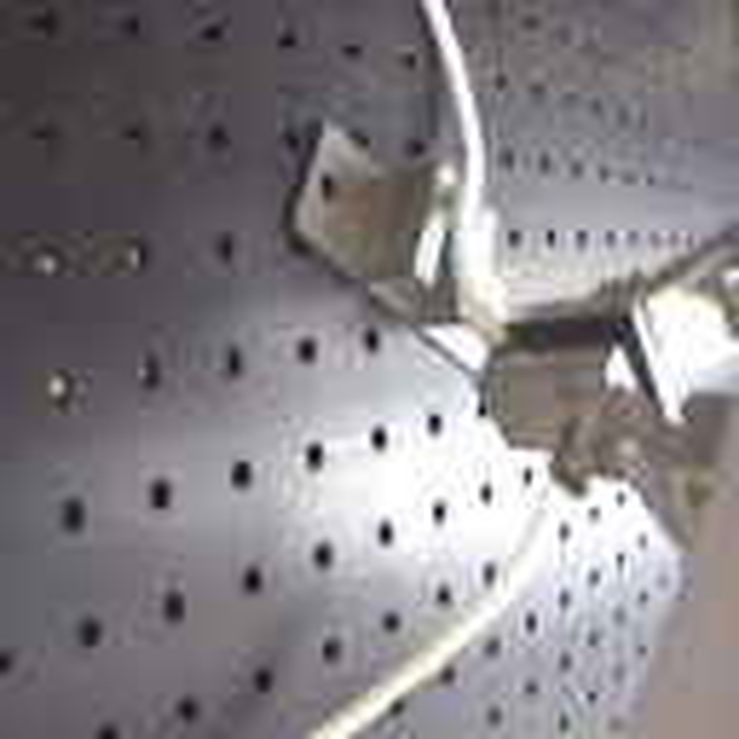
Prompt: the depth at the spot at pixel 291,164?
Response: approximately 17.7 centimetres

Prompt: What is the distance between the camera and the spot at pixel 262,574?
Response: approximately 17.4 centimetres

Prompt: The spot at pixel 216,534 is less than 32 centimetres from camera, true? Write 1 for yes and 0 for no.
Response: 1

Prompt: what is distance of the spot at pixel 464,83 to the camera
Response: approximately 20.7 centimetres

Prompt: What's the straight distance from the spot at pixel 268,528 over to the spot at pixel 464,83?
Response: approximately 13.3 centimetres

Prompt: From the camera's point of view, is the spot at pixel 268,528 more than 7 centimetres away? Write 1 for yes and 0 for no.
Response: 1

